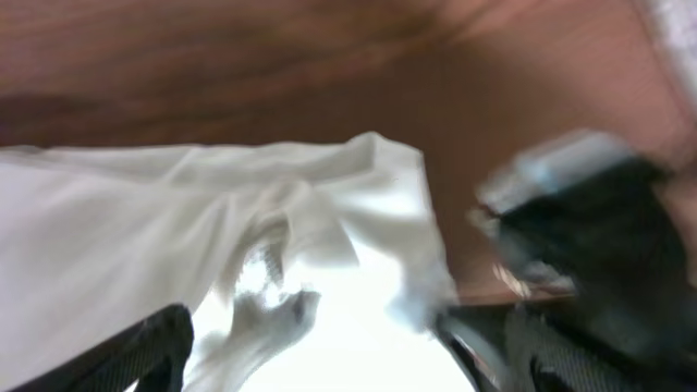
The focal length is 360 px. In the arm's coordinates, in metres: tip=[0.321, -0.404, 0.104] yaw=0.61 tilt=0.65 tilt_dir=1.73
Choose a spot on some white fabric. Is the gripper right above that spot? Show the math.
White fabric: pixel (129, 219)
Going straight down, the gripper lands at: (293, 282)
Gap right in the image: about -0.083 m
Gap up in the image: about 0.031 m
Image right, in the arm's axes = (cos(yaw), sin(yaw)) = (cos(0.61), sin(0.61)) = (0.820, 0.573)
Image up, in the arm's axes = (-sin(yaw), cos(yaw)) = (-0.573, 0.820)
Move = gap right * image right + gap up * image up = -0.083 * (0.820, 0.573) + 0.031 * (-0.573, 0.820) = (-0.086, -0.022) m
Target = tip + move = (0.321, -0.404) + (-0.086, -0.022) = (0.235, -0.426) m
Length of the move = sqrt((-0.086)^2 + (-0.022)^2) = 0.089 m
Lined up (within 0.02 m)? 0.089 >= 0.02, so no
